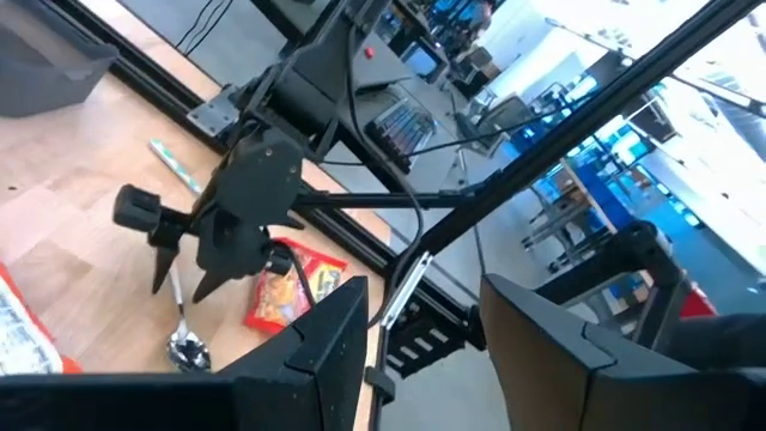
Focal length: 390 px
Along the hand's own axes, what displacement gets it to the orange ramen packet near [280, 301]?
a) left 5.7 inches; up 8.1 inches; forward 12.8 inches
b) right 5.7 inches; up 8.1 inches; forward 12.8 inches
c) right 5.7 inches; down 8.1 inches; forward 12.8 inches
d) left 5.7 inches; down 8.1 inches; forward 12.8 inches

d)

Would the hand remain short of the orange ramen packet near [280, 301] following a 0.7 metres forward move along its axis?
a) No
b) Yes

a)

